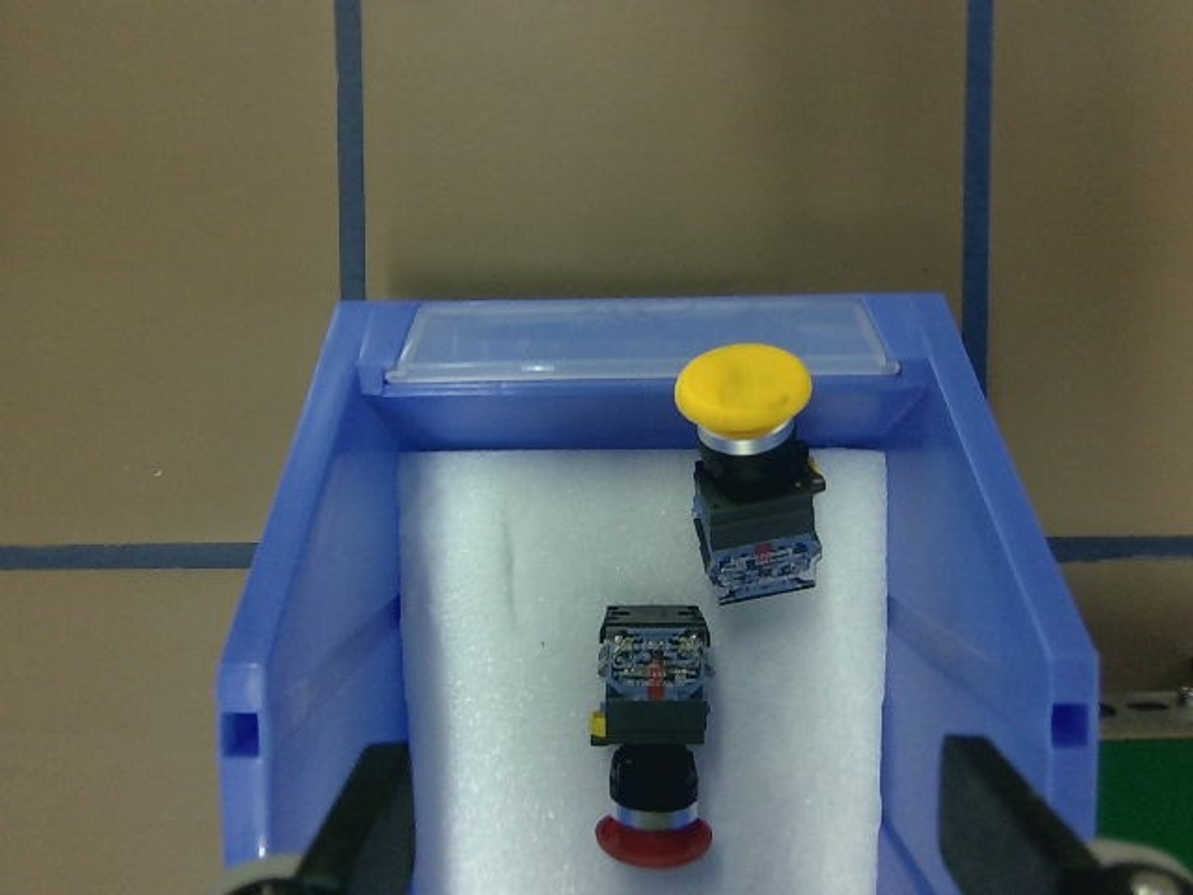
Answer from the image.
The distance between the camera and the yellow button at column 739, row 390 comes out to 0.244 m.
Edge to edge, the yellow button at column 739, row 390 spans 0.037 m.
